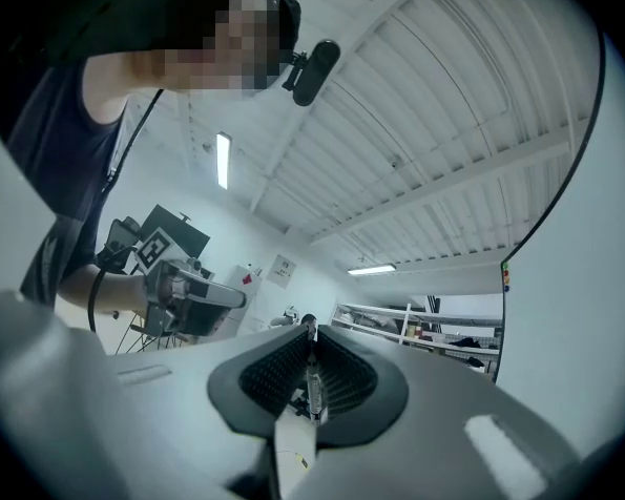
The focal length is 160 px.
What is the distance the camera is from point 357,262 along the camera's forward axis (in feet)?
11.813

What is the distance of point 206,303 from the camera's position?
0.196 meters

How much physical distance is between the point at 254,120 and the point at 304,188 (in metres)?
1.132

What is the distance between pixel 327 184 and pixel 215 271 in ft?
7.864

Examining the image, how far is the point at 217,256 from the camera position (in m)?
2.702

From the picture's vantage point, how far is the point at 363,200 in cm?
203.0

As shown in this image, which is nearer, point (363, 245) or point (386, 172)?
point (386, 172)

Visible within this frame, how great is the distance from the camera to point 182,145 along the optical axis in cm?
205.6

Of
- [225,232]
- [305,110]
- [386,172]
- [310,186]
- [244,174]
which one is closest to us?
[305,110]

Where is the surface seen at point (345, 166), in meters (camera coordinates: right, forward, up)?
(0.373, 1.700, 0.966)

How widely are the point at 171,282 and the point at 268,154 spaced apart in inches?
88.05

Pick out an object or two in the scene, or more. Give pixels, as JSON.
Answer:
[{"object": "marker", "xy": [312, 389]}]

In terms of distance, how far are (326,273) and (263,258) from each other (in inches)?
57.91

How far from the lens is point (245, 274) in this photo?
2.448 meters

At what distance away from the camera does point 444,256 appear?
221.5 centimetres

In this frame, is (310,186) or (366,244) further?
(366,244)

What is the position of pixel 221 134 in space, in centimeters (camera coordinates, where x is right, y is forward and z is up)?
(-100.6, 139.5, 126.3)

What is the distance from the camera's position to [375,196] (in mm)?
1902
